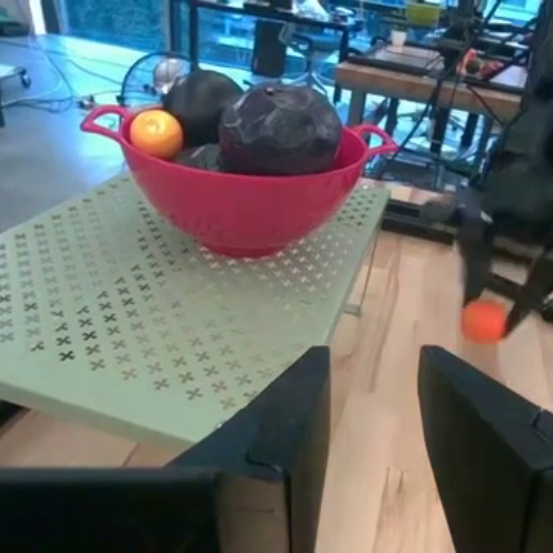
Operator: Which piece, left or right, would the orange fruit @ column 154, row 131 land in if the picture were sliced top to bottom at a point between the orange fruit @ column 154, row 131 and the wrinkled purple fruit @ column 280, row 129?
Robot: left
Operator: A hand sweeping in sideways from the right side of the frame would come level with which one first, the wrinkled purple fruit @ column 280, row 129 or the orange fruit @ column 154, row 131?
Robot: the wrinkled purple fruit
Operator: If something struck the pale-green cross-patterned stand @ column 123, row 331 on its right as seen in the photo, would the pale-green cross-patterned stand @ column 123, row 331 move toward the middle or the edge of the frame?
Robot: the edge
